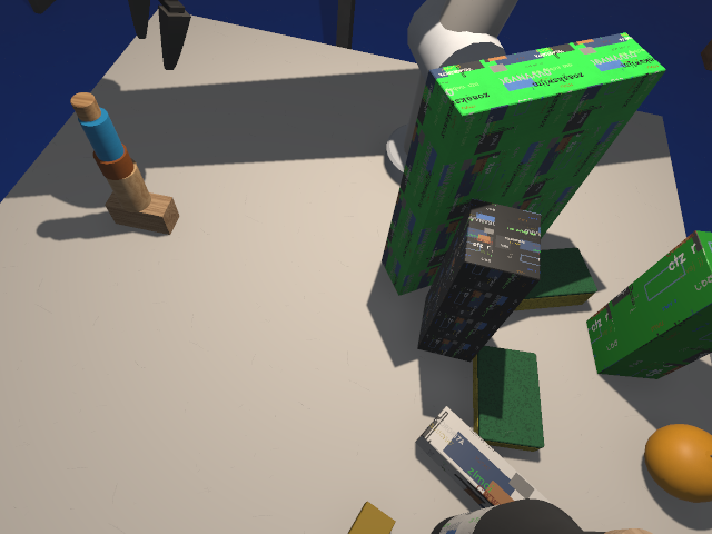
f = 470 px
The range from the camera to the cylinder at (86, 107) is 475 mm.
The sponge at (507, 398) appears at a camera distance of 536 mm.
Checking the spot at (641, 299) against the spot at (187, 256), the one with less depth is the spot at (641, 299).
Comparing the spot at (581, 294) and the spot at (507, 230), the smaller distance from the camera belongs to the spot at (507, 230).
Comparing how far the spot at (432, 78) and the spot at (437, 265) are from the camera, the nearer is the spot at (432, 78).
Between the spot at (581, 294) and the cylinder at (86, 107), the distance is 614 mm.
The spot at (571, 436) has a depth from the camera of 546 mm.
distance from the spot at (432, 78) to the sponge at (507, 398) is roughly 358 mm
